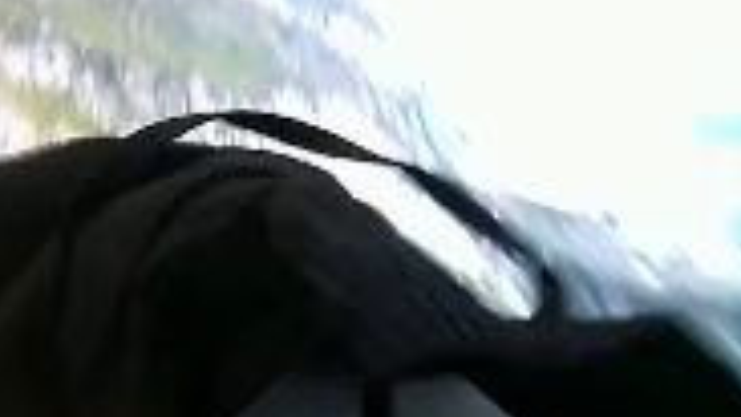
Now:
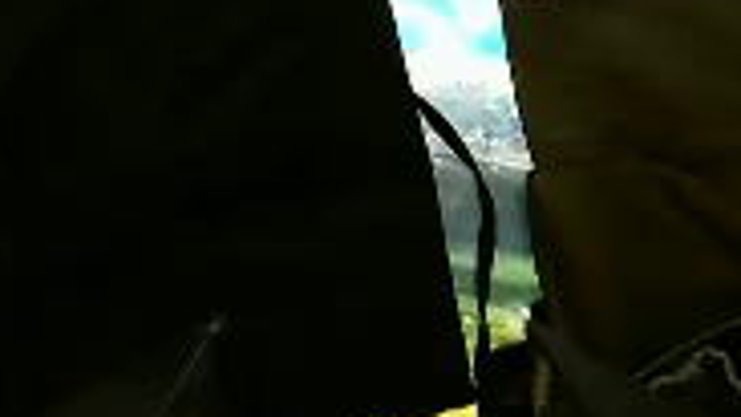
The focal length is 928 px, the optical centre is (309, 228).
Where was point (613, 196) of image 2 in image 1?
out of view
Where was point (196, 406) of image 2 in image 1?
on the gripper
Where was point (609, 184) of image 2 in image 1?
out of view
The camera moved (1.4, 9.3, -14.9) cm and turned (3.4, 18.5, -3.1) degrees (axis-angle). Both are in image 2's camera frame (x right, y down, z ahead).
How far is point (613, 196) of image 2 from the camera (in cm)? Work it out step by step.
In image 1: out of view, so can't triangulate
Estimated depth ~ 41.3 cm
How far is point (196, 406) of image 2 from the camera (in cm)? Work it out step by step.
In image 1: it moves with the camera, so can't triangulate
Estimated depth ~ 14.9 cm
